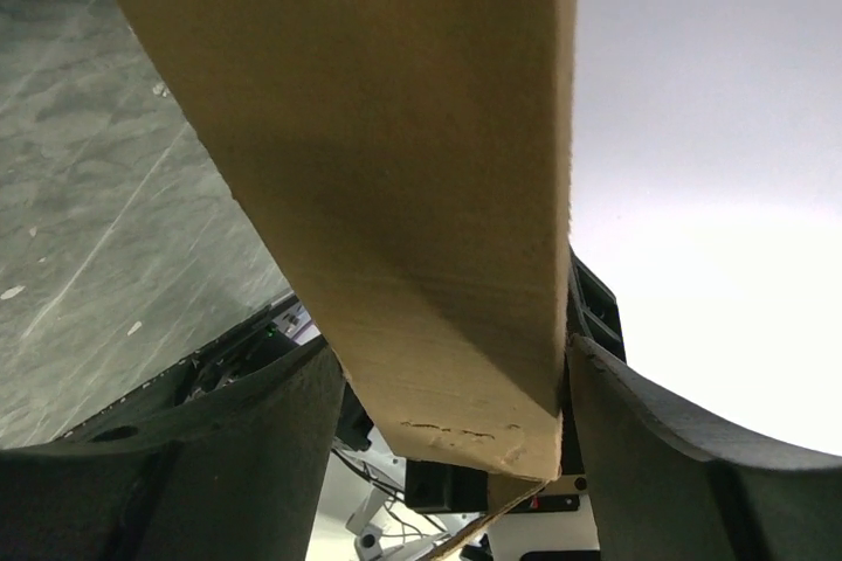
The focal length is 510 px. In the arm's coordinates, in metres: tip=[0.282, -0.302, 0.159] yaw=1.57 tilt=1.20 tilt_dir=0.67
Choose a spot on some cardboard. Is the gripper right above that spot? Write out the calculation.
Cardboard: pixel (378, 111)
Where the gripper would land: (13, 67)
Offset right in the image ≈ 0.040 m
Offset up in the image ≈ 0.069 m (measured parallel to the ground, though from here the point appears below the landing spot)
Image right, in the arm's axes = (cos(yaw), sin(yaw)) = (cos(1.57), sin(1.57)) = (0.001, 1.000)
Image up, in the arm's axes = (-sin(yaw), cos(yaw)) = (-1.000, 0.001)
Move = offset right × image right + offset up × image up = 0.040 × (0.001, 1.000) + 0.069 × (-1.000, 0.001) = (-0.069, 0.040) m
Goal = tip + move = (0.282, -0.302) + (-0.069, 0.040) = (0.213, -0.262) m
Distance to move = √((-0.069)² + 0.040²) = 0.080 m
Lined up (within 0.02 m)? 0.080 ≥ 0.02, so no
